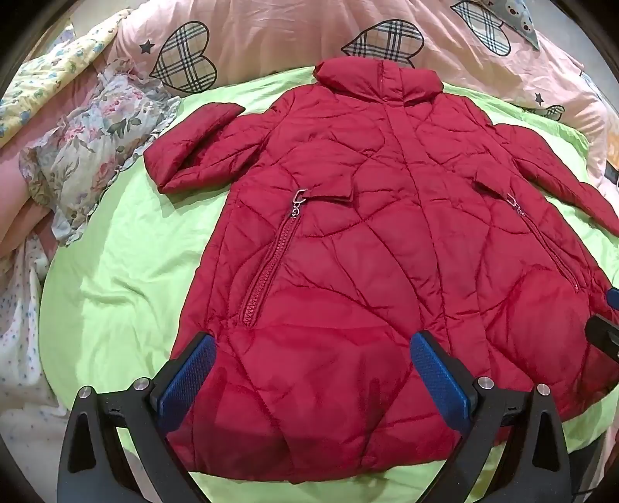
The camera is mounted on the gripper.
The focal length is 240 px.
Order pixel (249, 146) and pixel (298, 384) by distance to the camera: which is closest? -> pixel (298, 384)
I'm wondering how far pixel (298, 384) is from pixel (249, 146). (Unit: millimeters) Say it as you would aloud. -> three hundred ninety-five millimetres
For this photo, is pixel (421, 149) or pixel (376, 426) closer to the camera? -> pixel (376, 426)
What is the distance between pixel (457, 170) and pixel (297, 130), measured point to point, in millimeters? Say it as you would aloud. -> three hundred millimetres
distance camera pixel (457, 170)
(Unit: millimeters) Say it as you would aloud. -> three hundred fifty-six millimetres
